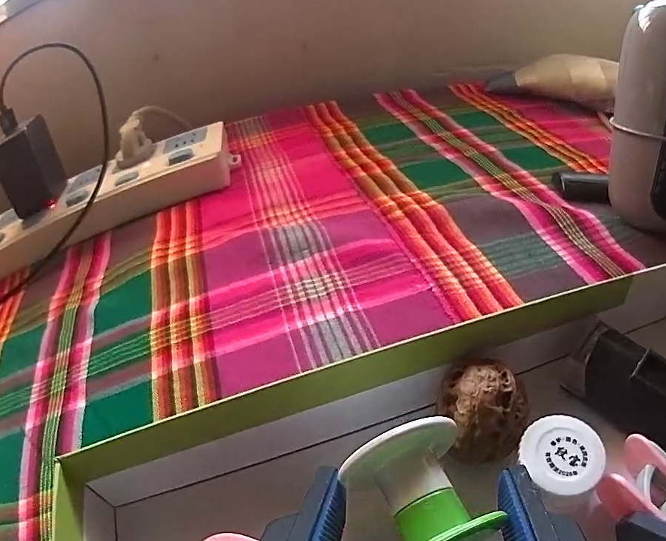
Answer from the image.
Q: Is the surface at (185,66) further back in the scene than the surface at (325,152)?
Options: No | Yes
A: Yes
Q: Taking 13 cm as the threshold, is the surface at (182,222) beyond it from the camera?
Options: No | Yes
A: Yes
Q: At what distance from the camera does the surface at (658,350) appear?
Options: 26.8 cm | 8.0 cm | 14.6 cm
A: 14.6 cm
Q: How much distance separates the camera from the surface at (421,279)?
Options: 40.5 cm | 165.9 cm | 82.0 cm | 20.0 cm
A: 20.0 cm
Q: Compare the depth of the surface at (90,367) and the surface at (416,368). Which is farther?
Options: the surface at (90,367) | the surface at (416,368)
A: the surface at (90,367)
